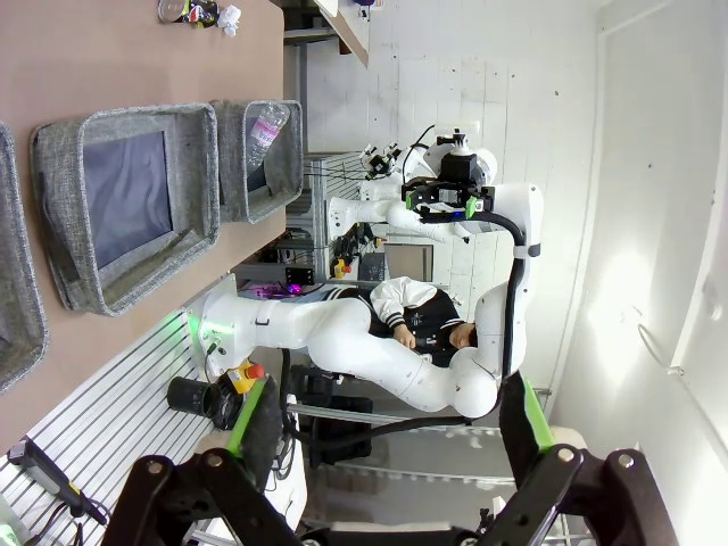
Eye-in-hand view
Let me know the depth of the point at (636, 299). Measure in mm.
2268mm.

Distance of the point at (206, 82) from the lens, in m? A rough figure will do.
0.64m.

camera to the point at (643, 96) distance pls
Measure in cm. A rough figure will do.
207cm.

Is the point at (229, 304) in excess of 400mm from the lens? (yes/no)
Yes.

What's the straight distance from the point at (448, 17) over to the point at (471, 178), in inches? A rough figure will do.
115in.

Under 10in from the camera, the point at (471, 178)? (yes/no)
No.

